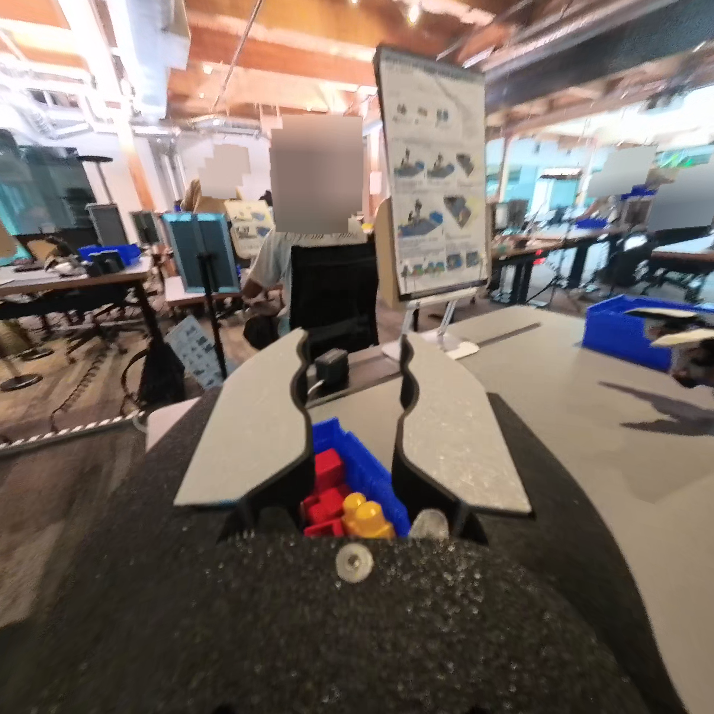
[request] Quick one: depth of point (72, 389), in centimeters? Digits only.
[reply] 221.4
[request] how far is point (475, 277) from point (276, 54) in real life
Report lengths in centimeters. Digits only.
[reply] 553.1
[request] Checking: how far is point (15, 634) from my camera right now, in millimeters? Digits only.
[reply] 831
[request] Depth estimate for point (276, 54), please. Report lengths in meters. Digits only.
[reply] 4.218
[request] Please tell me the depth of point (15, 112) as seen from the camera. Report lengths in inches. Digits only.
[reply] 165.9
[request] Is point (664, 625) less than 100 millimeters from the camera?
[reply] no
